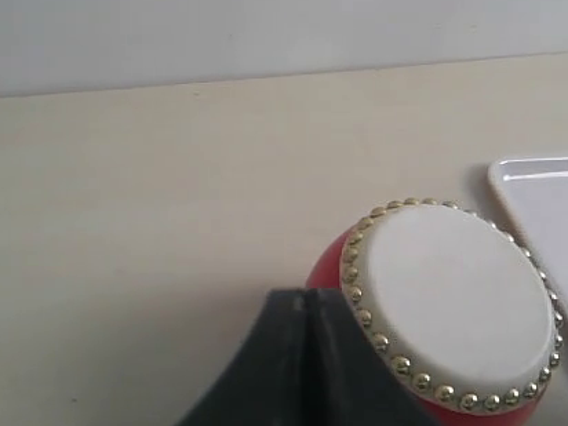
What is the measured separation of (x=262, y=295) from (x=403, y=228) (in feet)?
0.40

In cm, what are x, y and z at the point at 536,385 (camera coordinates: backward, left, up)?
(-34.0, -12.5, -8.4)

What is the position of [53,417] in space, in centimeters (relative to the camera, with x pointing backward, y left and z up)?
(-37.4, 12.1, -10.6)

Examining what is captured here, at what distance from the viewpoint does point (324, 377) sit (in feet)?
0.29

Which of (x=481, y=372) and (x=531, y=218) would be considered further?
(x=531, y=218)

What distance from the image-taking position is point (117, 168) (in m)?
0.48

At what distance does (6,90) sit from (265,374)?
468 mm

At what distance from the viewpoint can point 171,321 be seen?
1.390 ft

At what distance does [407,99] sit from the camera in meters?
0.62

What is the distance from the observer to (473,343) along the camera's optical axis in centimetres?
33.6

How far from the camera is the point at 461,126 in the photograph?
0.61 meters

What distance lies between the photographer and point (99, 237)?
1.463 feet

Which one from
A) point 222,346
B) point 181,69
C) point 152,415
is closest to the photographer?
point 152,415

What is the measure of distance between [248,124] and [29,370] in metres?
0.25

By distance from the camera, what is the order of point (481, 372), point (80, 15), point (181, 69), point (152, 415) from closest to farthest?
point (481, 372) < point (152, 415) < point (80, 15) < point (181, 69)

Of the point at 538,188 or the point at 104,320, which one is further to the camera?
the point at 538,188

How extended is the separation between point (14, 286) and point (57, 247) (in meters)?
0.04

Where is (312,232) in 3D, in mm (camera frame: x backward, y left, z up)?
(-493, -21, -14)

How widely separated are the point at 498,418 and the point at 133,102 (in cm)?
34.6

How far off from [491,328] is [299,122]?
0.27 metres

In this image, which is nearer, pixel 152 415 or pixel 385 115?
pixel 152 415

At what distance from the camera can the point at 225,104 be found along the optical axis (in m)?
0.55

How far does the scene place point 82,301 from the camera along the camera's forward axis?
1.368 ft
